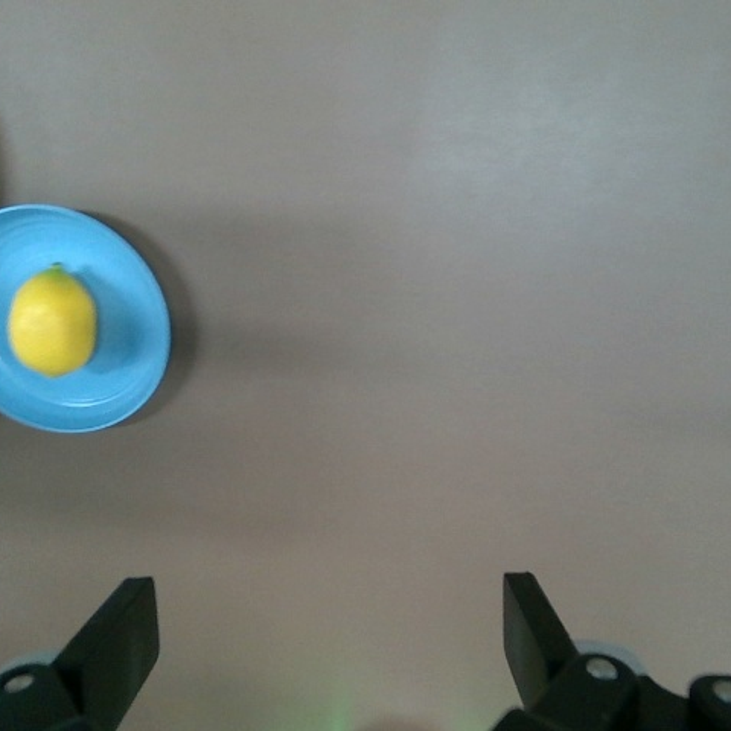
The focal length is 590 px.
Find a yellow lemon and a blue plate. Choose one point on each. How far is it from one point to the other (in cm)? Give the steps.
Yellow lemon: pixel (51, 320), depth ≈ 45.6 cm
Blue plate: pixel (128, 383), depth ≈ 52.2 cm
Offset across the image ≈ 6.1 cm
Depth offset = 52.2 − 45.6 = 6.6 cm
Distance = √(offset across the image² + depth offset²) = √(6.1² + 6.6²) = 9.0 cm
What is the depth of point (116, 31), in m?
0.448
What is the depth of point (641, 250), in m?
0.485
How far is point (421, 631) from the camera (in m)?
0.608
